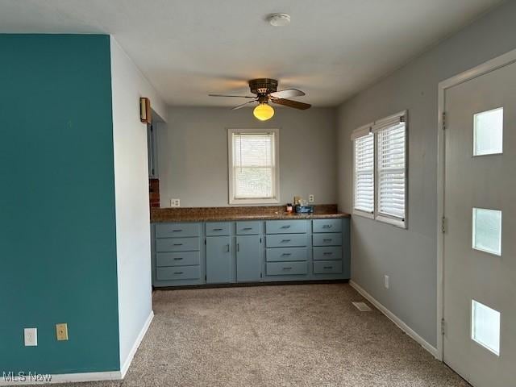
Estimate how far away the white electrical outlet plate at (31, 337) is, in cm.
246.9
